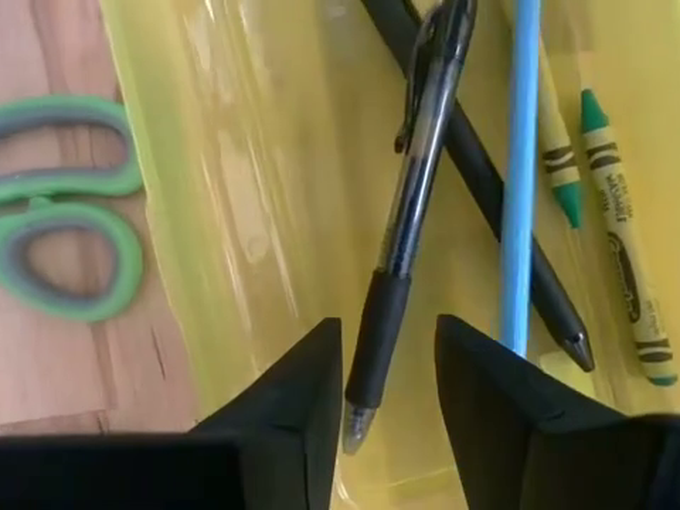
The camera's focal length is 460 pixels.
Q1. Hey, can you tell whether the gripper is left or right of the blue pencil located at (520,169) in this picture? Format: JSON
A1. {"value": "left"}

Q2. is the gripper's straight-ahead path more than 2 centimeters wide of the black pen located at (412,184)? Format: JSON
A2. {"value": true}

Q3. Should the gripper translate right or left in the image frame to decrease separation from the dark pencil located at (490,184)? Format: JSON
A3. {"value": "right"}

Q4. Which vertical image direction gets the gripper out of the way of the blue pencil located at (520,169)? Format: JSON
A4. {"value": "down"}

